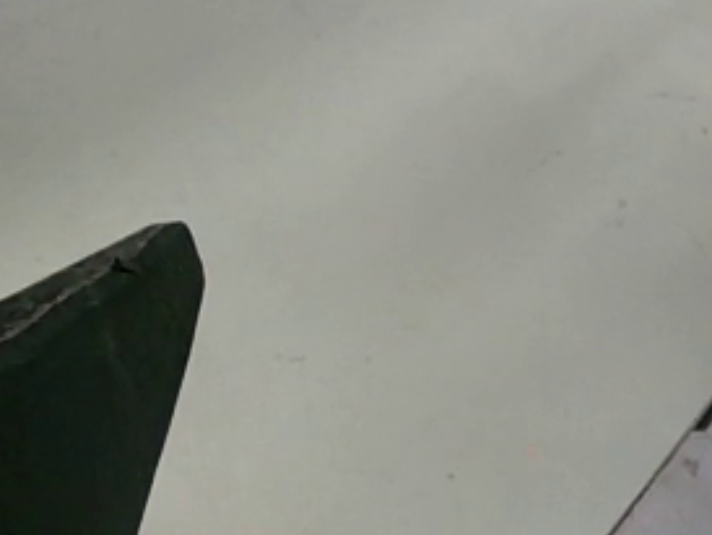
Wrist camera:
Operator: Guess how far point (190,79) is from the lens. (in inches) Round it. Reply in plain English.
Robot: Looking through the camera, point (190,79) is about 22 inches away.
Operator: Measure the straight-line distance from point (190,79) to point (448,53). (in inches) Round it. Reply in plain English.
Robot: Point (190,79) and point (448,53) sit about 6 inches from each other.
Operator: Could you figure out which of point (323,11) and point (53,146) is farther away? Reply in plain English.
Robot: Of point (323,11) and point (53,146), the one farther from the camera is point (323,11).
